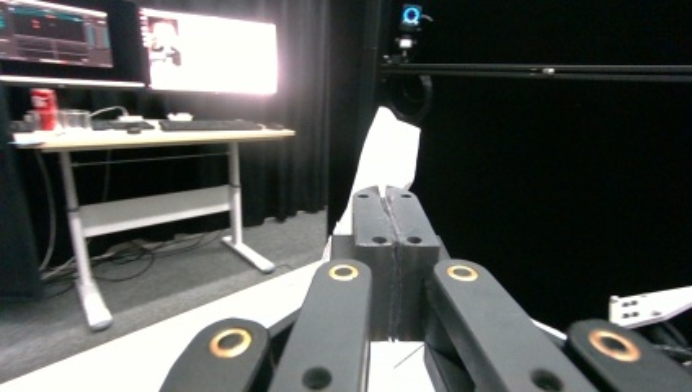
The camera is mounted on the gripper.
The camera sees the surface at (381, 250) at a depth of 81 mm.
